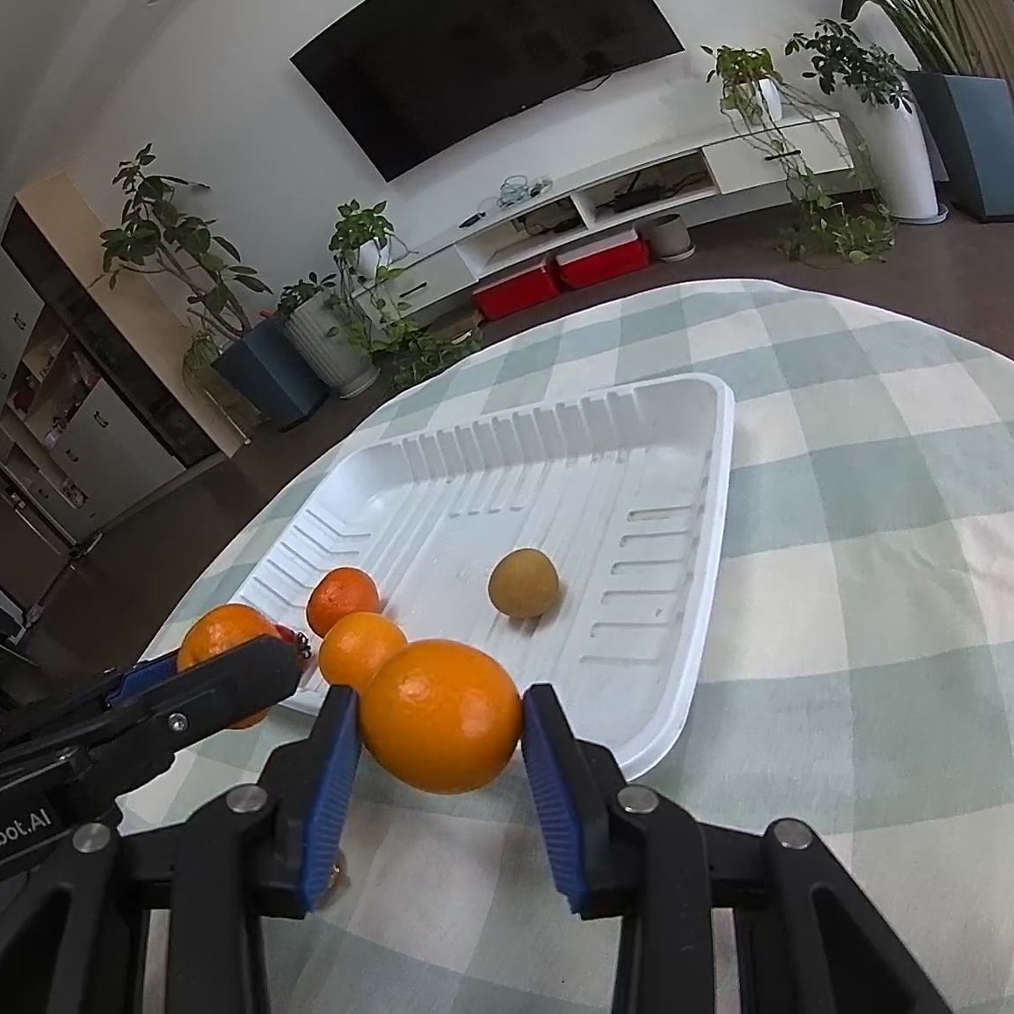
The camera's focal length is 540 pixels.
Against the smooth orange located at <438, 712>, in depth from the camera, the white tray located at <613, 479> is farther.
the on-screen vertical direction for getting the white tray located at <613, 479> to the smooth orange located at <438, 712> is down
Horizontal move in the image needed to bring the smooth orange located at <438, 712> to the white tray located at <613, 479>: right.
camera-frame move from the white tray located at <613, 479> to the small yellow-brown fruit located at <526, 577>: 0.053 meters left, 0.047 meters down and 0.047 meters back
